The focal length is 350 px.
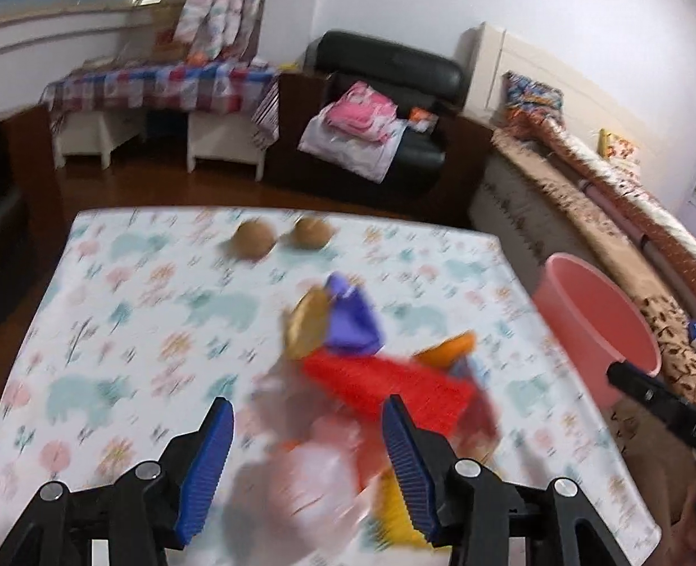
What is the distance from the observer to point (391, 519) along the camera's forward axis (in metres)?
0.163

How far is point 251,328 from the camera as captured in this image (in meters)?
0.254

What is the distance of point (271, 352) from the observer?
24.1 cm

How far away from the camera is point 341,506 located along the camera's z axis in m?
0.130

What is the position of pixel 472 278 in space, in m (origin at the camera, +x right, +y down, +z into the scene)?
(0.145, -0.007, 0.386)

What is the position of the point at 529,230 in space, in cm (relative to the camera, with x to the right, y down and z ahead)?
(60.4, -18.4, 103.0)

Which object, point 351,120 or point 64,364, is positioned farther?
point 351,120

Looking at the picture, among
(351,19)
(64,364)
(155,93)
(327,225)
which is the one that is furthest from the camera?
(351,19)

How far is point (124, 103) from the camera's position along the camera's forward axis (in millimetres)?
1229

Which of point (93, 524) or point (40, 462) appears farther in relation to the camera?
point (40, 462)

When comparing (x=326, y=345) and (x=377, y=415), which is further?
(x=326, y=345)

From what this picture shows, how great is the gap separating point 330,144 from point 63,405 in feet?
4.365

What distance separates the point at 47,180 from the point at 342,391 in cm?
108.9

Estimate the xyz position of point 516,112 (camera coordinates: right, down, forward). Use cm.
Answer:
(92.2, -92.5, 154.6)

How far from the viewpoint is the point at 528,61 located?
59.86 inches

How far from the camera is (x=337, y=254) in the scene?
35.1 centimetres

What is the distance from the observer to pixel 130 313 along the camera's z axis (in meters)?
0.232

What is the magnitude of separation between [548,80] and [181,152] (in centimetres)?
218.5

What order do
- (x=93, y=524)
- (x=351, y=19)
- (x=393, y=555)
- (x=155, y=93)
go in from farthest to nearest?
(x=351, y=19), (x=155, y=93), (x=393, y=555), (x=93, y=524)

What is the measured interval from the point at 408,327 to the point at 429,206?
130.4 cm

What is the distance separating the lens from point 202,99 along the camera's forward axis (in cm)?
125.9

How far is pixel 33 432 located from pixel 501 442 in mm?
330

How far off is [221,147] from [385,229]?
1364mm
